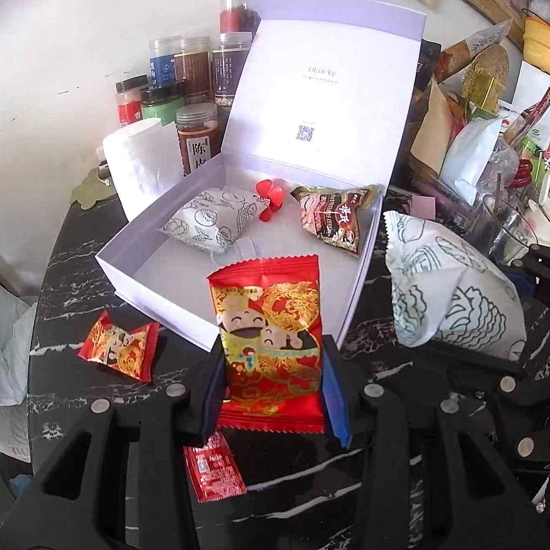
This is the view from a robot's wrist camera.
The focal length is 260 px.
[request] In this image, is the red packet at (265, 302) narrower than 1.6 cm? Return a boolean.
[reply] False
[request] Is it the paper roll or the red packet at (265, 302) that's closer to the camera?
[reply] The red packet
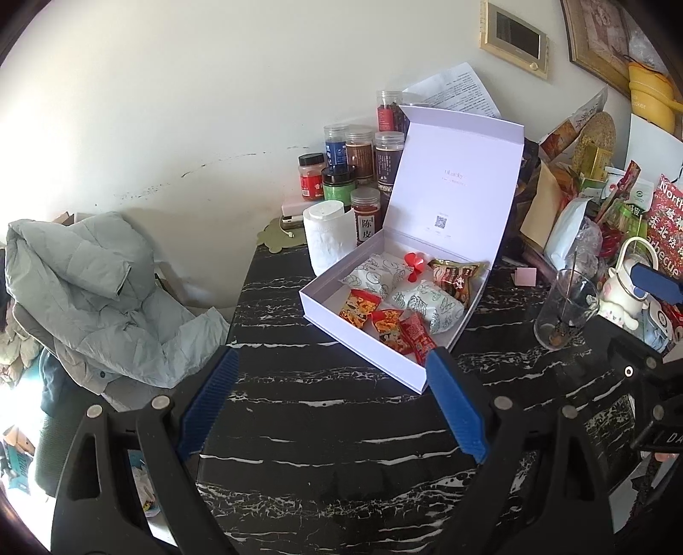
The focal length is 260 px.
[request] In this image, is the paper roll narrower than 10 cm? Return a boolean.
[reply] True
